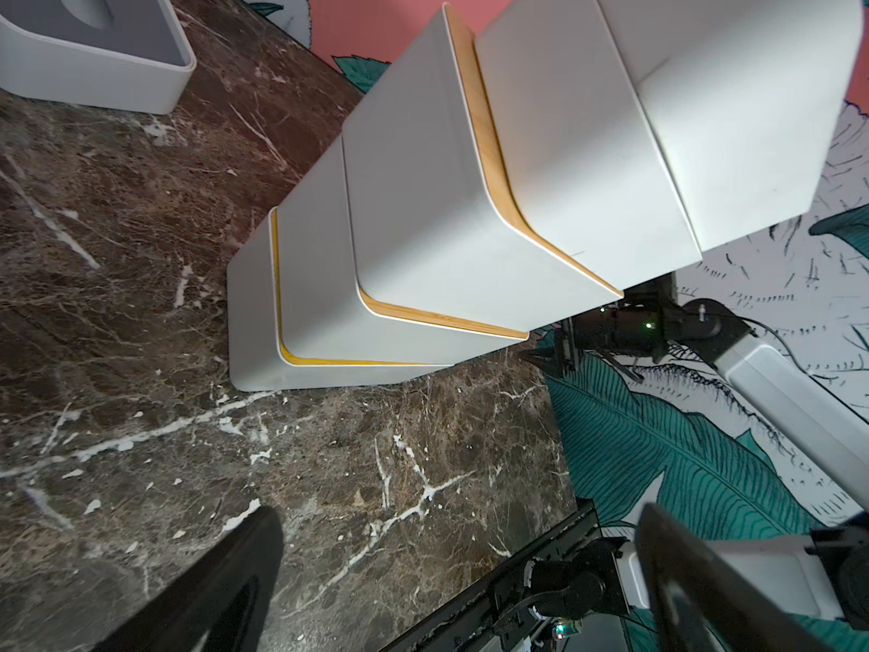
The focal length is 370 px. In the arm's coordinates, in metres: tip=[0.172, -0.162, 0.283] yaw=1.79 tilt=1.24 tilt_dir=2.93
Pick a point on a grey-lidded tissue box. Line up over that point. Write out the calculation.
Grey-lidded tissue box: at (96, 52)
Where the gripper would land: (139, 547)
Error right in the image ≈ -0.151 m
Error up in the image ≈ 0.286 m
Image right, in the arm's axes = (cos(yaw), sin(yaw)) = (cos(1.79), sin(1.79)) = (-0.217, 0.976)
Image up, in the arm's axes = (-sin(yaw), cos(yaw)) = (-0.976, -0.217)
Move = error right * image right + error up * image up = -0.151 * (-0.217, 0.976) + 0.286 * (-0.976, -0.217) = (-0.246, -0.209) m
Target = tip + move = (0.172, -0.162) + (-0.246, -0.209) = (-0.074, -0.371) m
Length of the move = sqrt((-0.246)^2 + (-0.209)^2) = 0.323 m
Lined up before the move (within 0.02 m)? 0.323 >= 0.02, so no
